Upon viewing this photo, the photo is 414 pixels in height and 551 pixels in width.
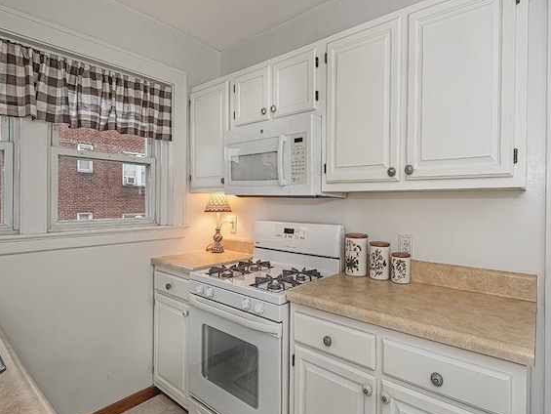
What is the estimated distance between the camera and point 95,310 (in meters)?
2.11

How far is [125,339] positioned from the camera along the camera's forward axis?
2.26m

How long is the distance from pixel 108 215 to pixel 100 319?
0.68 meters

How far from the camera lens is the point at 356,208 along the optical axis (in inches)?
78.9

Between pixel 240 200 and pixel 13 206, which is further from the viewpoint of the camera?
pixel 240 200

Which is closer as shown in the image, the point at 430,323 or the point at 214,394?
the point at 430,323

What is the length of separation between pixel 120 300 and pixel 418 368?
1.87 m

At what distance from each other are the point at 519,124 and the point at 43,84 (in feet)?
7.63

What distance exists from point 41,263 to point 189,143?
4.14 ft

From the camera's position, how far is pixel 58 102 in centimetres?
191

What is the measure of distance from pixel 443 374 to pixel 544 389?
68 centimetres

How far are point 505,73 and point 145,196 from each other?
2257 mm

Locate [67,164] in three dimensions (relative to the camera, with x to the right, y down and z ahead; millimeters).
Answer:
(-1288, -265, 2050)

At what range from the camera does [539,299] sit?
142 cm

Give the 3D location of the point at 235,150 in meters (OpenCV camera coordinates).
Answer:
(-0.26, -0.37, 2.16)

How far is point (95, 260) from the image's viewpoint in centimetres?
211

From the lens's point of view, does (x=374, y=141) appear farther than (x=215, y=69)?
No

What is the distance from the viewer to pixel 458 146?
1345mm

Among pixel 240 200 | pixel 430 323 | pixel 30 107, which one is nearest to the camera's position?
pixel 430 323

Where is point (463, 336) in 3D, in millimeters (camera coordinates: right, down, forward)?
(609, 417, 1067)

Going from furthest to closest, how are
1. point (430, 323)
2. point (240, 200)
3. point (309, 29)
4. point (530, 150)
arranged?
1. point (240, 200)
2. point (309, 29)
3. point (530, 150)
4. point (430, 323)

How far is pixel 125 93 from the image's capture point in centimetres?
221

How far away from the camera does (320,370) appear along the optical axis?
1440 mm
